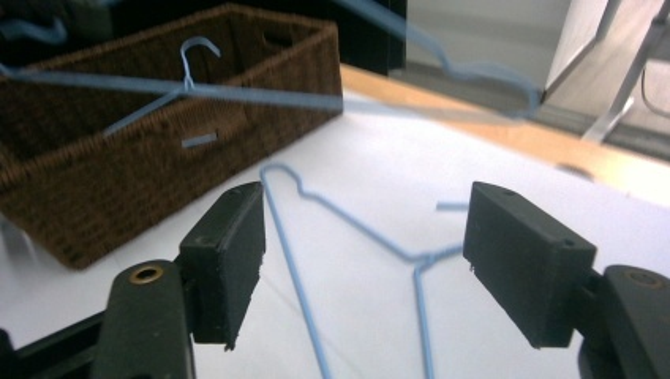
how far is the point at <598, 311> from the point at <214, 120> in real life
~0.36 m
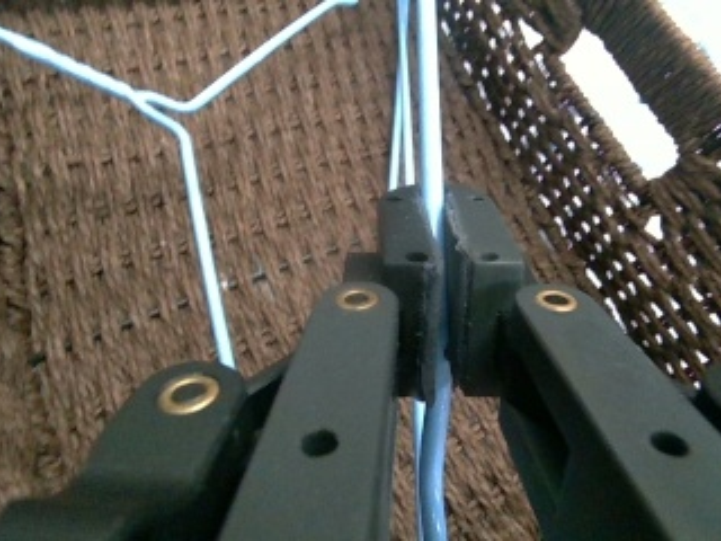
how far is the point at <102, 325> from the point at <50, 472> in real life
~0.05 m
